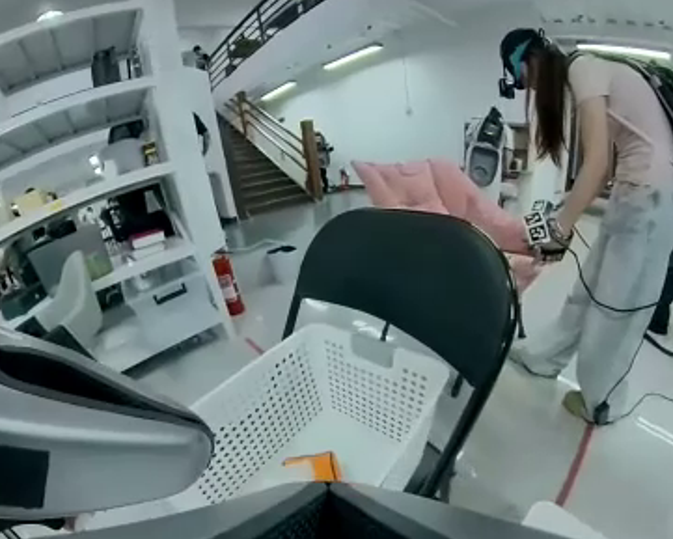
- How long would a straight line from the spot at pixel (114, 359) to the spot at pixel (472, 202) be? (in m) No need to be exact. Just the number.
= 2.0
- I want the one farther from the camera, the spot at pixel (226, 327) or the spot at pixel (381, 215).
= spot at pixel (226, 327)
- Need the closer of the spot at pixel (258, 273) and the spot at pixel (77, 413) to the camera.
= spot at pixel (77, 413)
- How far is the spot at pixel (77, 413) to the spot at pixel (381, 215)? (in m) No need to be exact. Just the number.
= 0.5
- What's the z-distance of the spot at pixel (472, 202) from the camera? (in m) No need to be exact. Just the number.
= 1.3
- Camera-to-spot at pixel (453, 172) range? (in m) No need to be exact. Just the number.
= 1.4
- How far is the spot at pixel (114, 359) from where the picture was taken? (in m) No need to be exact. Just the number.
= 1.2
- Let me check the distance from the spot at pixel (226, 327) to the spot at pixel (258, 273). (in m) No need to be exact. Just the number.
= 0.8
